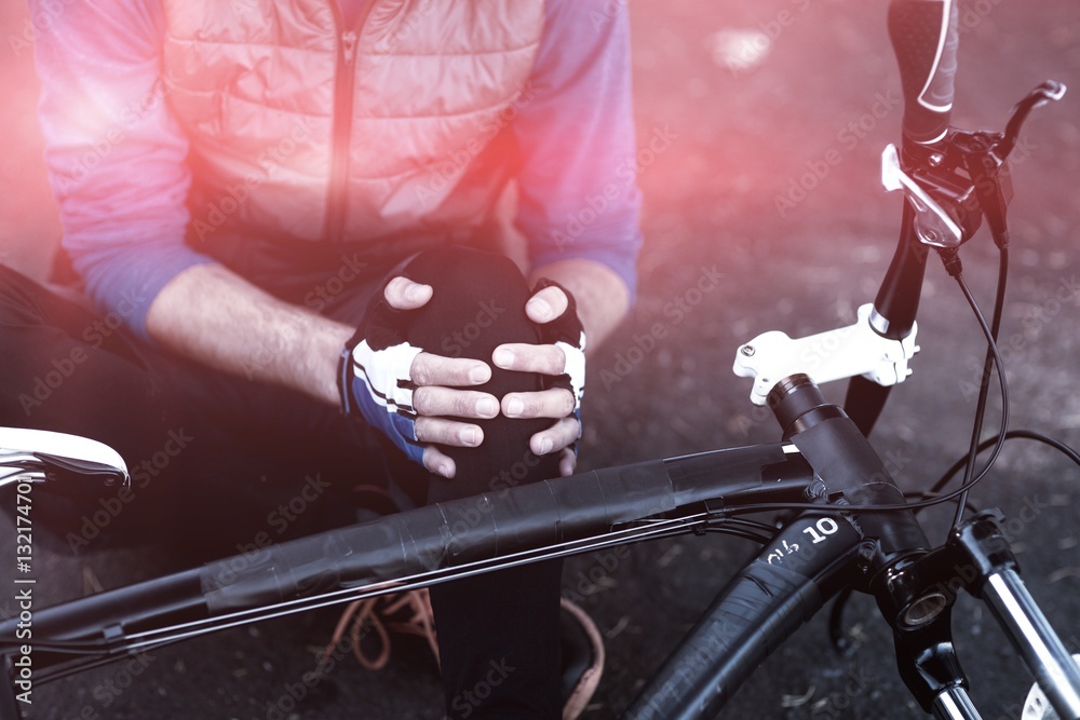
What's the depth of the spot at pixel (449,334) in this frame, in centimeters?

Estimated at 95.1 cm.

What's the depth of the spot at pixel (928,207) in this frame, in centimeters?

Estimated at 81.2 cm.

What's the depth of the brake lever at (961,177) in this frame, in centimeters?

Estimated at 80.3 cm.

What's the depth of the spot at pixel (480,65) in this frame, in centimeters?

Estimated at 112.6 cm.

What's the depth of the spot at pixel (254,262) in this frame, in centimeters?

Estimated at 119.7 cm.

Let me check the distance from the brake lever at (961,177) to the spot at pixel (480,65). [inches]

Around 18.3 in.

